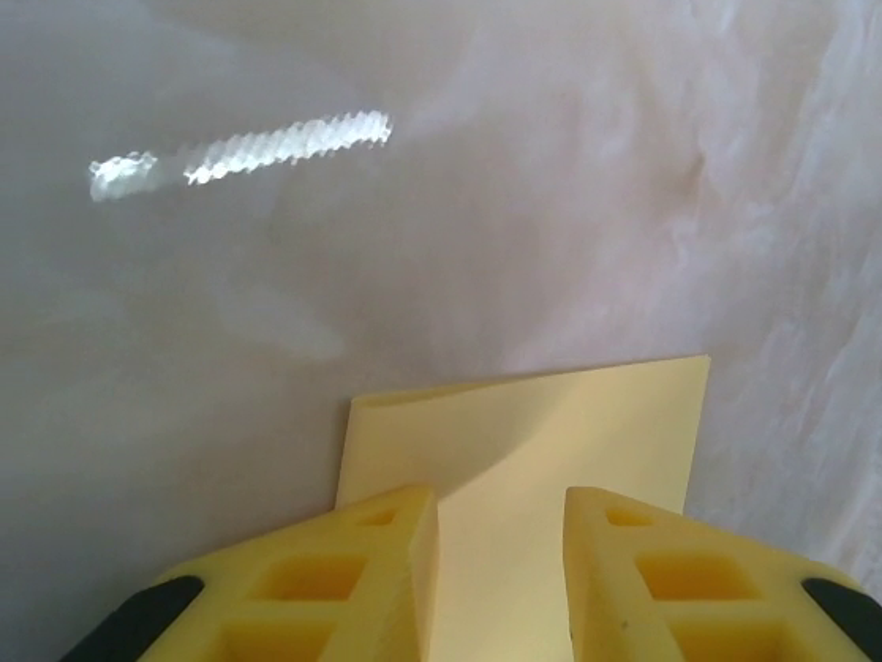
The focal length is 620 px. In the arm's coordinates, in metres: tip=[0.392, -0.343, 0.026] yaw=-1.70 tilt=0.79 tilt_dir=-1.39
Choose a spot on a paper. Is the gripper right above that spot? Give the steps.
Paper: pixel (500, 449)
Going straight down, the gripper lands at: (472, 497)
Error right in the image ≈ 0.006 m
Error up in the image ≈ 0.007 m
Image right, in the arm's axes = (cos(yaw), sin(yaw)) = (cos(-1.70), sin(-1.70)) = (-0.129, -0.992)
Image up, in the arm's axes = (-sin(yaw), cos(yaw)) = (0.992, -0.129)
Move = error right × image right + error up × image up = 0.006 × (-0.129, -0.992) + 0.007 × (0.992, -0.129) = (0.006, -0.007) m
New position = tip + move = (0.392, -0.343) + (0.006, -0.007) = (0.398, -0.350) m
Length of the move = √(0.006² + (-0.007)²) = 0.009 m
Lined up (within 0.02 m)? 0.009 < 0.02, so yes
